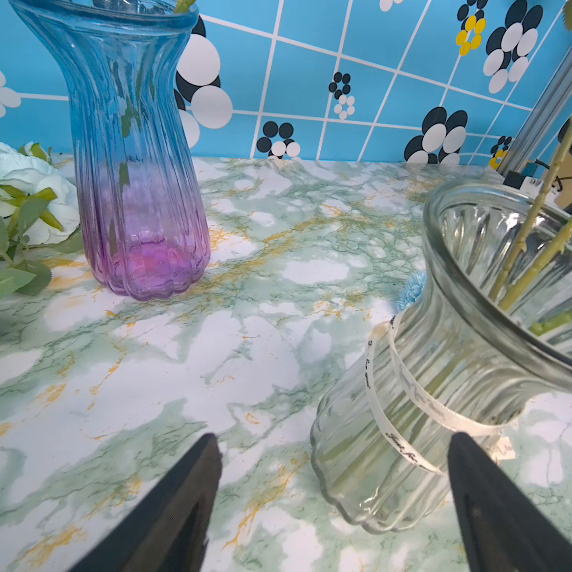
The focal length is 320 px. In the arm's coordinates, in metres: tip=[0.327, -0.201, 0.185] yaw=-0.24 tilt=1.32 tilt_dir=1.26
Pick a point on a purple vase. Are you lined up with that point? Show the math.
Purple vase: at (114, 42)
Going straight down, the gripper lands at: (261, 557)
Offset right in the picture: about -0.130 m
Offset up in the picture: about 0.170 m
Picture right, in the arm's axes = (cos(yaw), sin(yaw)) = (cos(-0.24), sin(-0.24)) = (0.971, -0.238)
Picture up, in the arm's axes = (-sin(yaw), cos(yaw)) = (0.238, 0.971)
Move = offset right * picture right + offset up * picture up = -0.130 * (0.971, -0.238) + 0.170 * (0.238, 0.971) = (-0.086, 0.196) m
Goal = tip + move = (0.327, -0.201) + (-0.086, 0.196) = (0.241, -0.005) m
Distance to move = sqrt((-0.086)^2 + 0.196^2) = 0.214 m
Lined up (within 0.02 m)? 0.214 >= 0.02, so no
